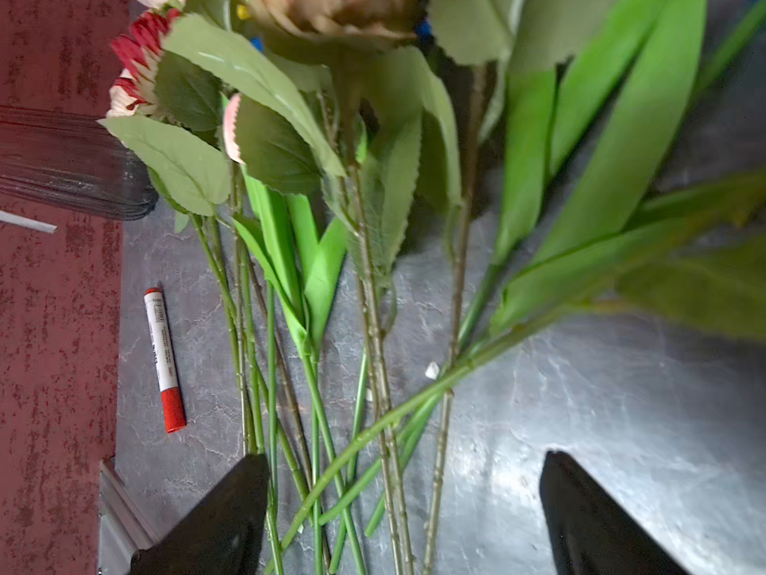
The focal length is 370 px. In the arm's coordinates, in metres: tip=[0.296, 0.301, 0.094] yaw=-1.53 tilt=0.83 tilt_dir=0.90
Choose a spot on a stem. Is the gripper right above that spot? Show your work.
Stem: pixel (430, 552)
Spot straight below the gripper: (524, 401)
Gap right in the image ≈ -0.048 m
Gap up in the image ≈ -0.079 m
Image right, in the arm's axes = (cos(yaw), sin(yaw)) = (cos(-1.53), sin(-1.53)) = (0.041, -0.999)
Image up, in the arm's axes = (-sin(yaw), cos(yaw)) = (0.999, 0.041)
Move = gap right * image right + gap up * image up = -0.048 * (0.041, -0.999) + (-0.079) * (0.999, 0.041) = (-0.081, 0.045) m
Goal = tip + move = (0.296, 0.301) + (-0.081, 0.045) = (0.215, 0.346) m
Length of the move = sqrt((-0.081)^2 + 0.045^2) = 0.093 m
Lined up (within 0.02 m)? 0.093 >= 0.02, so no
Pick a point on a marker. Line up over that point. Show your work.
Marker: pixel (154, 299)
Spot straight below the gripper: (524, 401)
Gap right in the image ≈ -0.393 m
Gap up in the image ≈ 0.031 m
Image right, in the arm's axes = (cos(yaw), sin(yaw)) = (cos(-1.53), sin(-1.53)) = (0.041, -0.999)
Image up, in the arm's axes = (-sin(yaw), cos(yaw)) = (0.999, 0.041)
Move = gap right * image right + gap up * image up = -0.393 * (0.041, -0.999) + 0.031 * (0.999, 0.041) = (0.015, 0.394) m
Goal = tip + move = (0.296, 0.301) + (0.015, 0.394) = (0.311, 0.695) m
Length of the move = sqrt(0.015^2 + 0.394^2) = 0.394 m
Lined up to begin with (within 0.02 m)? 0.394 >= 0.02, so no
